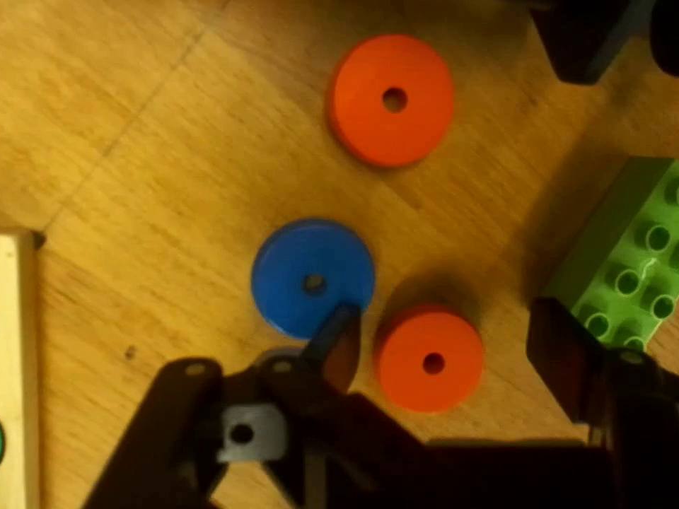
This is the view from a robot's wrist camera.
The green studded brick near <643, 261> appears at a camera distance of 15.2 centimetres.
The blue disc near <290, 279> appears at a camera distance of 15.1 centimetres.
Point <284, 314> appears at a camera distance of 15.3 centimetres.
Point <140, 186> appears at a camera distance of 14.8 centimetres.
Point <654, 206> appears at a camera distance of 15.0 centimetres.
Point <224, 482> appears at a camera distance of 17.2 centimetres.
